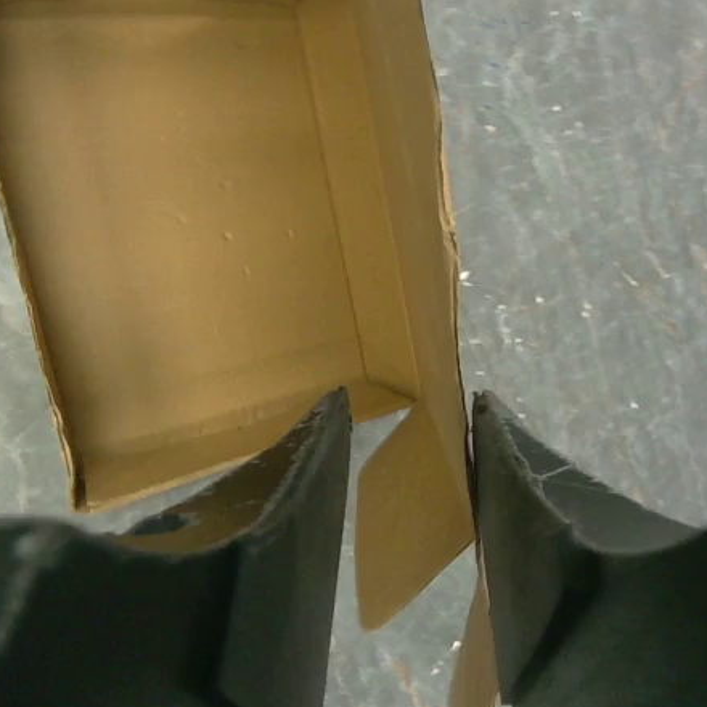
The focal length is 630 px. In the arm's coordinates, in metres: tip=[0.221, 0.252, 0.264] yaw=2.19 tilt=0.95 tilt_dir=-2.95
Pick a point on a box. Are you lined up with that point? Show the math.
Box: pixel (212, 116)
Spot straight below the gripper: (192, 343)
Gap right in the image ≈ 0.013 m
Gap up in the image ≈ 0.132 m
Image right, in the arm's axes = (cos(yaw), sin(yaw)) = (cos(2.19), sin(2.19)) = (-0.580, 0.814)
Image up, in the arm's axes = (-sin(yaw), cos(yaw)) = (-0.814, -0.580)
Move = gap right · image right + gap up · image up = 0.013 · (-0.580, 0.814) + 0.132 · (-0.814, -0.580) = (-0.115, -0.066) m
New position = tip + move = (0.221, 0.252) + (-0.115, -0.066) = (0.106, 0.186) m
Distance to move = √((-0.115)² + (-0.066)²) = 0.133 m
Lined up (within 0.02 m)? 0.133 ≥ 0.02, so no
